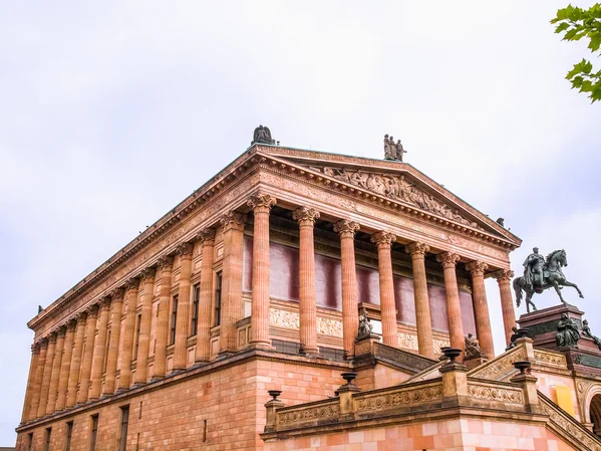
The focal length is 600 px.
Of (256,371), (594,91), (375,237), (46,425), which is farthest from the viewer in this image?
(46,425)

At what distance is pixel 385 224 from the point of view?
113 feet

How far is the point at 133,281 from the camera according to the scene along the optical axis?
4093cm

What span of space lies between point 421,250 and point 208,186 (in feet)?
43.2

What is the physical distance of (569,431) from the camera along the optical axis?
713 inches

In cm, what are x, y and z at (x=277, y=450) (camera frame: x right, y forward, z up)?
(-80, 2084, -782)

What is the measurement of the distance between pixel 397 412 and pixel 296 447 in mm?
4834

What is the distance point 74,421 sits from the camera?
4408 cm

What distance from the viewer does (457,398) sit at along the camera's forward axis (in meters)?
15.5

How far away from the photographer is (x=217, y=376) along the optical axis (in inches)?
1109

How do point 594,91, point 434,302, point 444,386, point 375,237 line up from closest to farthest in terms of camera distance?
point 594,91 < point 444,386 < point 375,237 < point 434,302

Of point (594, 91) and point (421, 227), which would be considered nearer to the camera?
point (594, 91)

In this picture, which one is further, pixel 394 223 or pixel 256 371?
pixel 394 223

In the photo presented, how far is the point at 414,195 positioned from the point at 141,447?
2149cm

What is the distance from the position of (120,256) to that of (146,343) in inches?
315

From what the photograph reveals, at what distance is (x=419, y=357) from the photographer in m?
26.4

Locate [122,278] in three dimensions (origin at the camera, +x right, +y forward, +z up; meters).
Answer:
(-12.63, 42.58, -3.78)

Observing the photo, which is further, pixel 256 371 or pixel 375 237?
pixel 375 237

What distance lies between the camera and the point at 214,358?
3042cm

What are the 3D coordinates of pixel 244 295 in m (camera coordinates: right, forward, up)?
(-2.86, 30.45, -3.57)

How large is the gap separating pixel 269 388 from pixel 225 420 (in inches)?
114

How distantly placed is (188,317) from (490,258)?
20.2 m

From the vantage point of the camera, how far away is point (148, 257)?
39430 mm
